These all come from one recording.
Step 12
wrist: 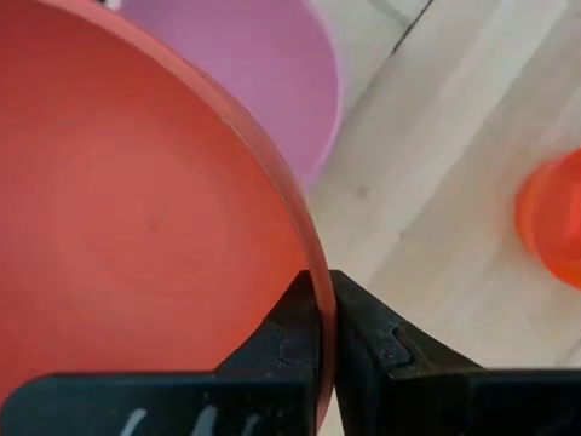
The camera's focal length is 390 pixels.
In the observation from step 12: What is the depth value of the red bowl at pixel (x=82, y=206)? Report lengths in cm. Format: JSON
{"answer_cm": 13.5}

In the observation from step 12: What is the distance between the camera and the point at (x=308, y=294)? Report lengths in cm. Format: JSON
{"answer_cm": 8.6}

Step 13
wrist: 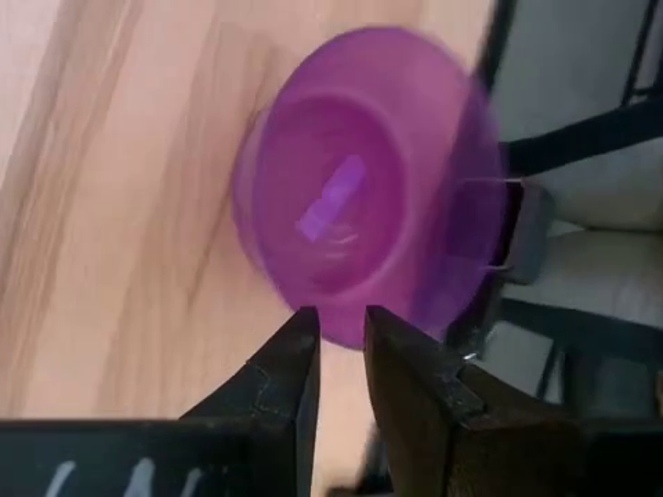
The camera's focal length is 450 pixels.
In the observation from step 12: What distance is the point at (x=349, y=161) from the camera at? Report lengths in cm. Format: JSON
{"answer_cm": 33.9}

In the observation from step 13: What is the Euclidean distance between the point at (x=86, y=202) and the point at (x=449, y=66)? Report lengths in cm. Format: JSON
{"answer_cm": 14.5}

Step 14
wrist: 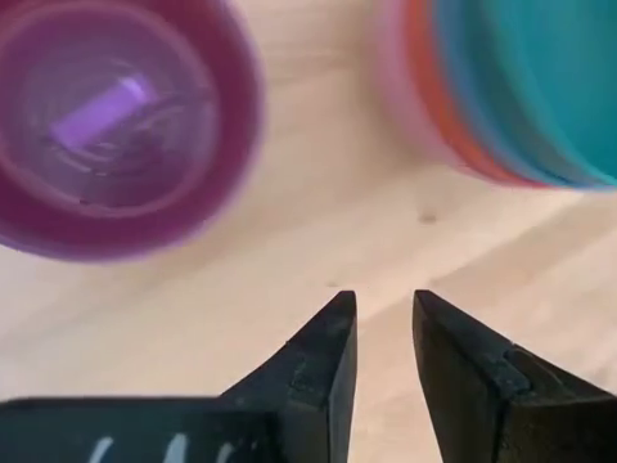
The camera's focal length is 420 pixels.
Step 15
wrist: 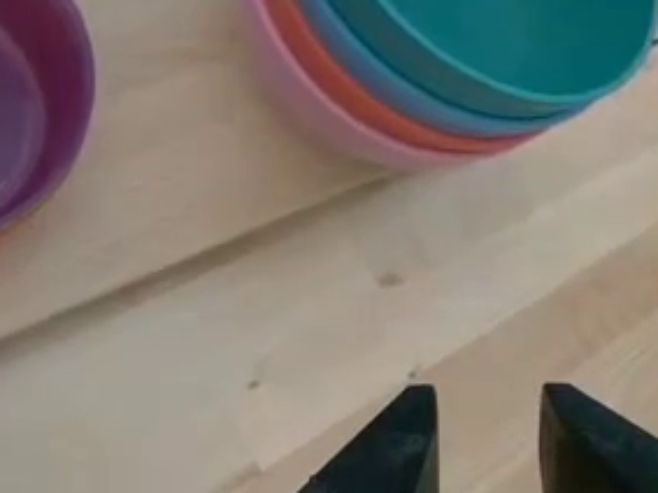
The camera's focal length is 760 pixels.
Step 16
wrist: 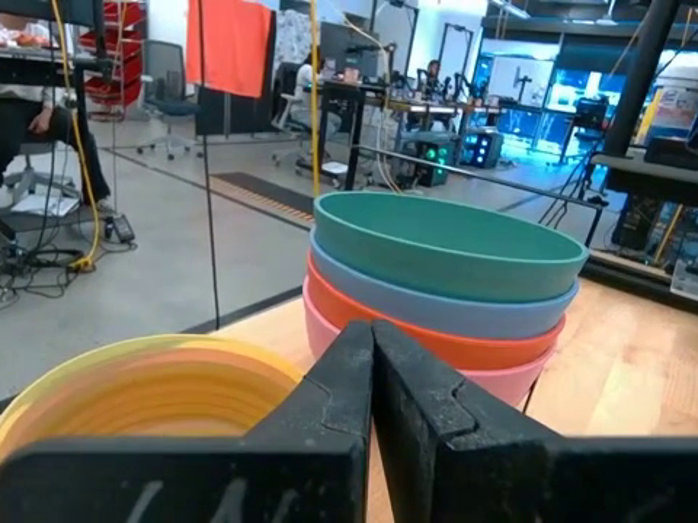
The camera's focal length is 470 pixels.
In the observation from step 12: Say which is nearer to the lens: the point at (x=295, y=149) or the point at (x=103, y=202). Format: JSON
{"answer": "point at (x=103, y=202)"}

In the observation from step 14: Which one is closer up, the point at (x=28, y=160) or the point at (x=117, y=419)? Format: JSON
{"answer": "point at (x=117, y=419)"}

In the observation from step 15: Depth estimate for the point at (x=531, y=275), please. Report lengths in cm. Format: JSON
{"answer_cm": 43.1}

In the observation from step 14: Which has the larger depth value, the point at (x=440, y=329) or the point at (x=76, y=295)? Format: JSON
{"answer": "point at (x=76, y=295)"}

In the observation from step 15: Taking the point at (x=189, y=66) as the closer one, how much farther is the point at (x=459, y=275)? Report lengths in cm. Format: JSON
{"answer_cm": 8.2}

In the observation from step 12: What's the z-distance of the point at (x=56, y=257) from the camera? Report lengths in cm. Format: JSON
{"answer_cm": 14.3}

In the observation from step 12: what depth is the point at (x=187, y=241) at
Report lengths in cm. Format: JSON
{"answer_cm": 13.6}

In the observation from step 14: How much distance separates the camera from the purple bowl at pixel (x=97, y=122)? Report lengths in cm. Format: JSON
{"answer_cm": 18.3}

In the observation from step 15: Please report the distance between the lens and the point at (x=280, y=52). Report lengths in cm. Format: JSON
{"answer_cm": 27.3}

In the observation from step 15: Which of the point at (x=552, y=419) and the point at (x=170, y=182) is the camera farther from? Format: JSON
{"answer": "point at (x=170, y=182)"}

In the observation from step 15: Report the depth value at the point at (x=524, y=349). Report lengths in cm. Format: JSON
{"answer_cm": 41.7}

